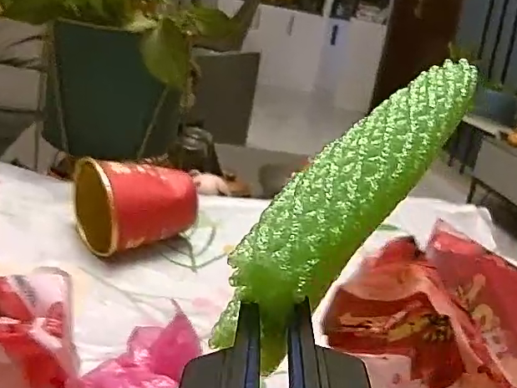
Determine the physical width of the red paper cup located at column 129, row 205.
0.062 metres

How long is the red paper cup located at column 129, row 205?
0.098 metres

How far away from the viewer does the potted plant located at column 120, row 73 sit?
0.521 metres

